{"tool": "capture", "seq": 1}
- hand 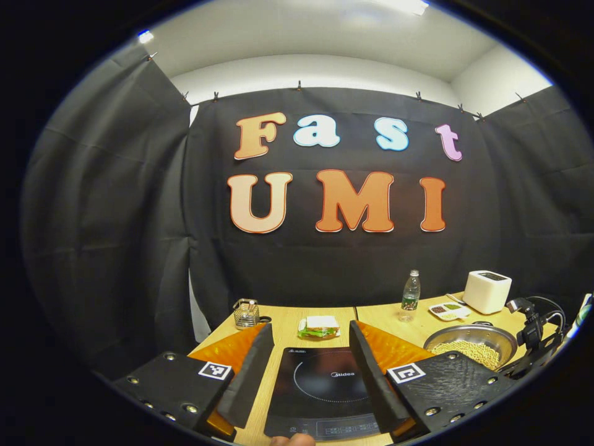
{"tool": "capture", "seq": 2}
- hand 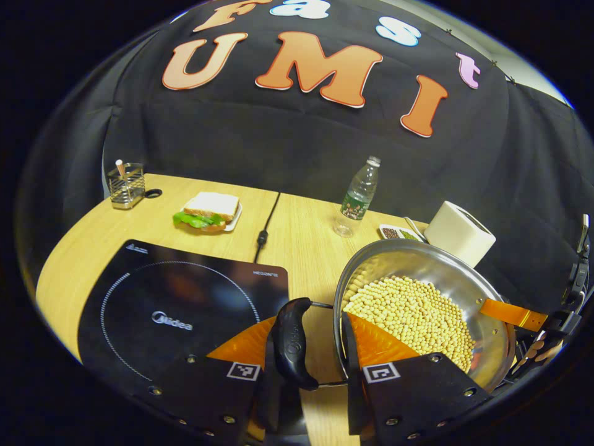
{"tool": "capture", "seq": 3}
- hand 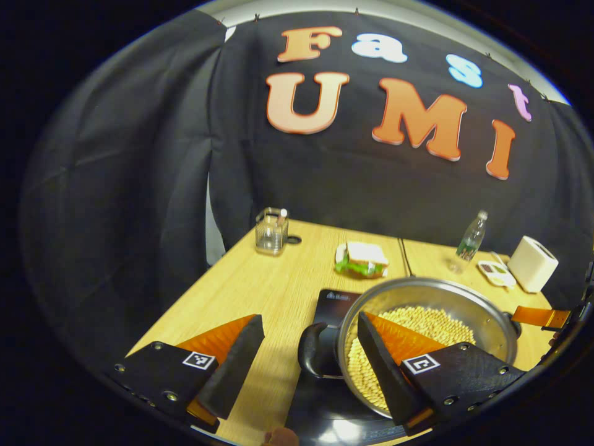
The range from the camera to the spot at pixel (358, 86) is 54 cm.
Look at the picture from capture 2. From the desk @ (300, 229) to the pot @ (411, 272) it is 29 cm.
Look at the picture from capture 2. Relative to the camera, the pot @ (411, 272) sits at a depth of 25 cm.
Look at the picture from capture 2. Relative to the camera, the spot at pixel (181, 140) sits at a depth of 59 cm.
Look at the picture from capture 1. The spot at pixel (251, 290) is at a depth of 95 cm.
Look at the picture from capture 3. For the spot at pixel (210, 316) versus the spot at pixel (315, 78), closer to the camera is the spot at pixel (210, 316).
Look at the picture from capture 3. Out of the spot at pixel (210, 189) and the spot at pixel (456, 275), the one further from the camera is the spot at pixel (210, 189).
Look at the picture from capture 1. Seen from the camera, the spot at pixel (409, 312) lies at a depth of 58 cm.
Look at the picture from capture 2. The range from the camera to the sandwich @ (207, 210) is 38 cm.
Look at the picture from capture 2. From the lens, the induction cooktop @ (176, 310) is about 17 cm away.
